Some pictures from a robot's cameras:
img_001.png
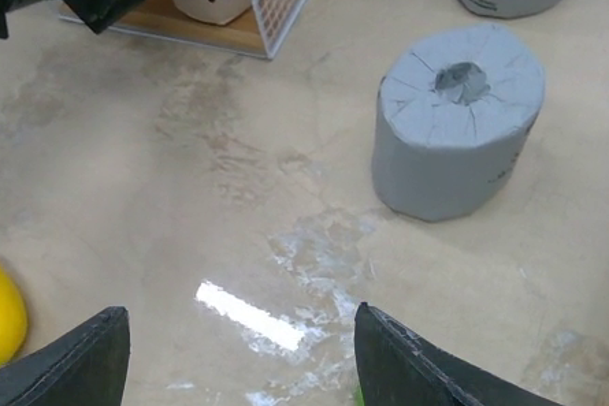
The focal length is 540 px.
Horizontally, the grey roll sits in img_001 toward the right.
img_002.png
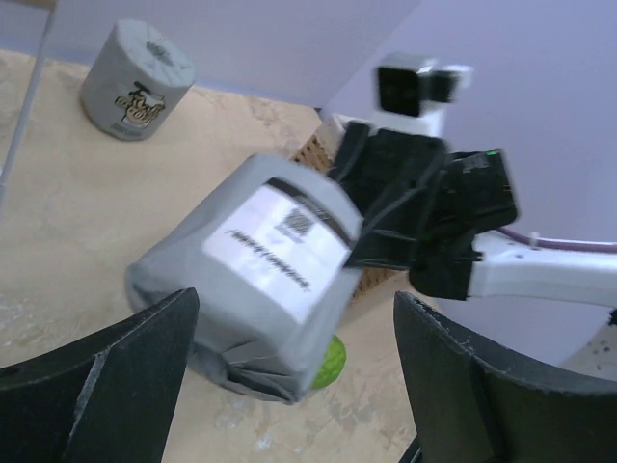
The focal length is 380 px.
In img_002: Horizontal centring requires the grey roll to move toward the right.
